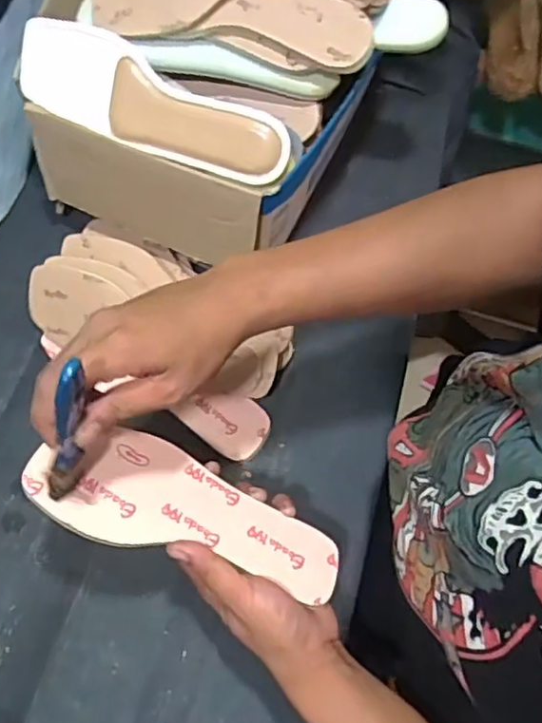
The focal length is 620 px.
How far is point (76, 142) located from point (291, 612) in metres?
0.42

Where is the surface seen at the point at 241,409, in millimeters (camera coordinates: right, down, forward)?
(-35, 43, 604)

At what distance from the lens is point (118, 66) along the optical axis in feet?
1.68

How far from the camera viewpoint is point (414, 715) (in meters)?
0.44

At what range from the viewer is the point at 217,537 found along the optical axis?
46.2 cm

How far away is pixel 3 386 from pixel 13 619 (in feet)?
0.72

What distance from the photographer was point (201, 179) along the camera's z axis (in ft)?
1.66

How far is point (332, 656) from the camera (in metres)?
0.45

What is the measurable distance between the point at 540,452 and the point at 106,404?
23.8 centimetres

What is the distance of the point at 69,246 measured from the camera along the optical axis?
59.4 centimetres

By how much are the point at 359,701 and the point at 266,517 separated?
133 millimetres

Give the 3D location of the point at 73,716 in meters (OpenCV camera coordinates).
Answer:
(-0.166, 0.288, 0.514)

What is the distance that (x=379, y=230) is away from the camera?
0.42 metres

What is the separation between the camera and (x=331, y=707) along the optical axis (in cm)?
43.6

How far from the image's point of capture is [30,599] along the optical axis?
56.2cm

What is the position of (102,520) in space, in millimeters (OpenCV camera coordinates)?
(-123, 110, 435)
